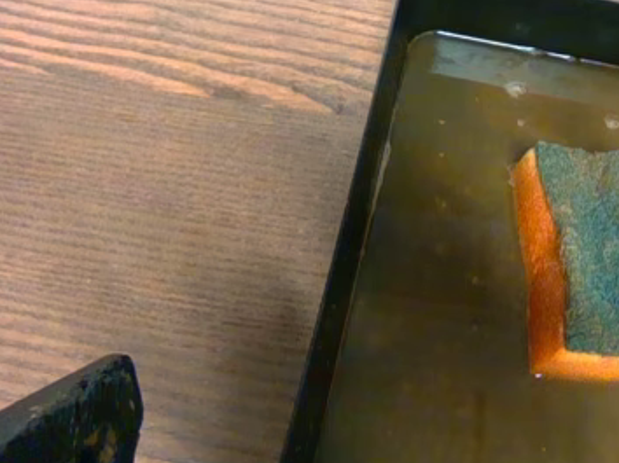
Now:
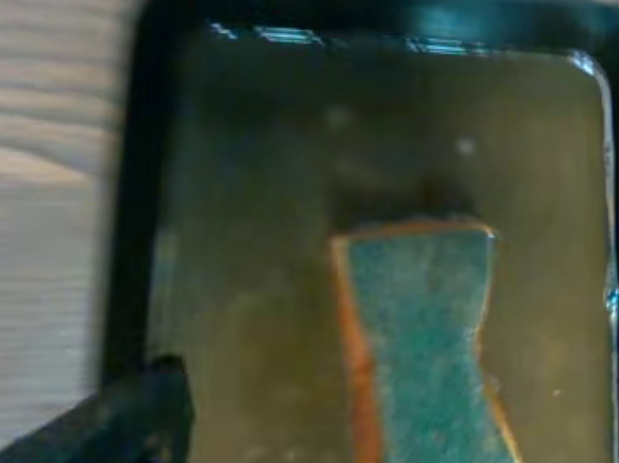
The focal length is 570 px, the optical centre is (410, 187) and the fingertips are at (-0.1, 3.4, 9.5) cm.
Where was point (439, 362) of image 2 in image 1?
[612, 243]
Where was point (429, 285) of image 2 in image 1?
[602, 183]
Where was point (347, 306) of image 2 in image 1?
[534, 194]
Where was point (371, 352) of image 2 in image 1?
[558, 219]
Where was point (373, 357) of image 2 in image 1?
[559, 223]
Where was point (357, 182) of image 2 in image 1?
[532, 136]
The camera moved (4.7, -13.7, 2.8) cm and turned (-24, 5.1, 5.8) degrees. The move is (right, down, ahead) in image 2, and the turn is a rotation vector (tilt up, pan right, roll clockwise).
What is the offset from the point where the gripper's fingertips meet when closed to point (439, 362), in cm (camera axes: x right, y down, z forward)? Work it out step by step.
In image 1: (612, 243)
Lens distortion: small
Corrected for the turn = (612, 243) rotated by (24, -5.1, -5.8) degrees = (558, -20)
Parallax in y = -20 − 362 = -382 px
Pixels from centre = -20 − 187 = -207 px
Depth = (focal length × move down − pixels from centre × move ahead) / parallax = (570 × (-13.7) − (-207) × 2.8) / (-382) = (-7809 − (-579.6)) / (-382) = -7229.4 / (-382) = 18.9 cm
Right of the camera = (x − centre x) × depth / focal length = (439 − 410) × 18.9 / 570 = 1.0 cm
Down from the camera = (y − centre y) × depth / focal length = (362 − 187) × 18.9 / 570 = 5.8 cm
From the fingertips = (right, down, depth) − fingertips = (1.0, 5.8, 18.9) − (-0.1, 3.4, 9.5) = (1.1, 2.4, 9.4) cm
Would closing now pinch that exact spot? no
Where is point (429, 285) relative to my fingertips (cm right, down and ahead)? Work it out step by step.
In image 1: (602, 183)
Lens distortion: small
Corrected for the turn = (602, 183) rotated by (24, -5.1, -5.8) degrees = (549, -87)
Parallax in y = -87 − 285 = -372 px
Pixels from centre = -87 − 187 = -274 px
Depth = (focal length × move down − pixels from centre × move ahead) / parallax = (570 × (-13.7) − (-274) × 2.8) / (-372) = (-7809 − (-767.2)) / (-372) = -7041.8 / (-372) = 18.9 cm
Right of the camera = (x − centre x) × depth / focal length = (429 − 410) × 18.9 / 570 = 0.6 cm
Down from the camera = (y − centre y) × depth / focal length = (285 − 187) × 18.9 / 570 = 3.2 cm
From the fingertips = (right, down, depth) − fingertips = (0.6, 3.2, 18.9) − (-0.1, 3.4, 9.5) = (0.7, -0.2, 9.4) cm
Would closing now pinch that exact spot? no
